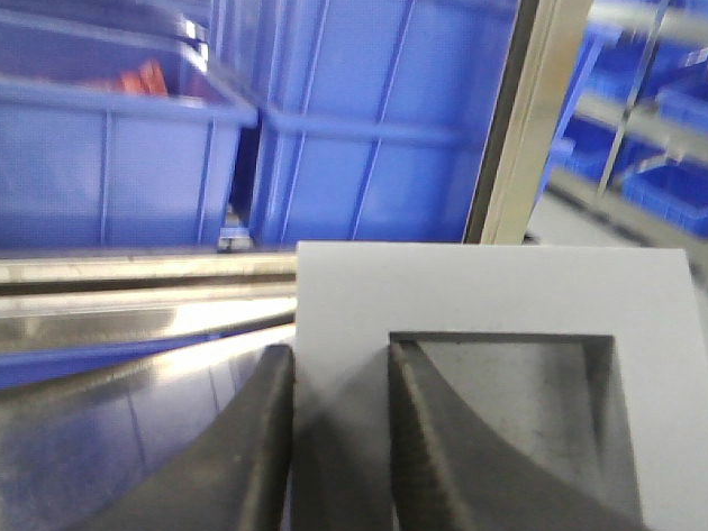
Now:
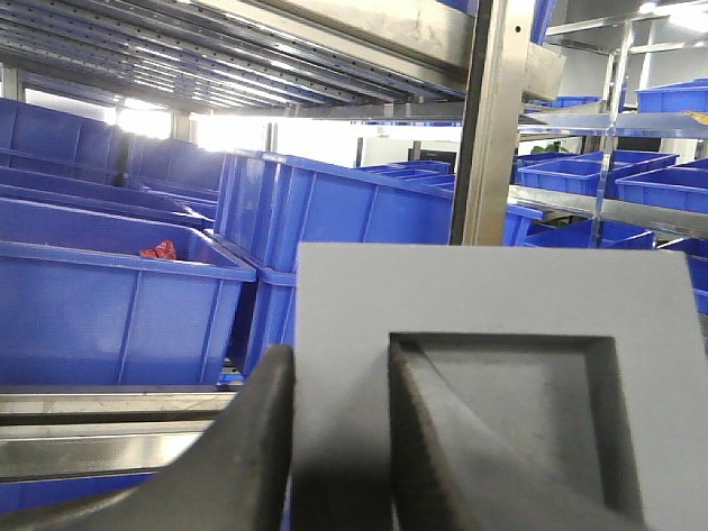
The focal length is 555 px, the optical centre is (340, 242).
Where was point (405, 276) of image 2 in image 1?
moved
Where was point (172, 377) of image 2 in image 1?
[164, 235]
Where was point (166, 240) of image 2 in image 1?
[152, 60]
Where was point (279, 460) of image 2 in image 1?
on the gripper
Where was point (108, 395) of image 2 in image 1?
[86, 261]
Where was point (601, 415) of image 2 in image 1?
moved
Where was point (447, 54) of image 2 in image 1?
out of view
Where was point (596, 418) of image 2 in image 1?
moved
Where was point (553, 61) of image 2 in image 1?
out of view
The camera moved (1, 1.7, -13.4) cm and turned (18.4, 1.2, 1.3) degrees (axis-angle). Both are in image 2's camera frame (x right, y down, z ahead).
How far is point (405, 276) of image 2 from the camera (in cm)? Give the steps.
Match in image 1: it moved, so can't triangulate
Estimated depth: about 11.8 cm
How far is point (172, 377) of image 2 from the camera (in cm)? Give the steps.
Match in image 1: (164, 235)
Lens distortion: small
With the camera's turn undone = (164, 235) rotated by (-18.4, -1.2, -1.3) degrees = (144, 424)
Disparity in y = 424 - 377 = 47 px
Pixels from centre = 424 - 242 = 182 px
Depth = (focal length * move down - pixels from centre * move ahead) / disparity = (555 * 1.7 - 182 * (-13.4)) / 47 = (943.5 - (-2438.8)) / 47 = 3382.3 / 47 = 72.0 cm
